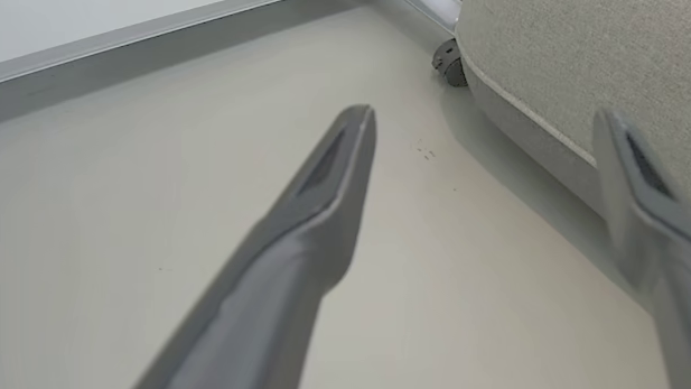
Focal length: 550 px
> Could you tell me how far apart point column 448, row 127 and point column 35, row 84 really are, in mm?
Somewhere around 454 millimeters.
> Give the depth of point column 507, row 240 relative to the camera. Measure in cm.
Maybe 54.2 centimeters.
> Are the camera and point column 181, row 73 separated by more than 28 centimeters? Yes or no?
yes
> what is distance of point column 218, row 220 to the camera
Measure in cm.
Close to 54.5 centimeters.
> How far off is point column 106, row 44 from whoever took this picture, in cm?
About 61.9 centimeters.
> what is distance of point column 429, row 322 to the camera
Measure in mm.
484 millimeters, roughly.
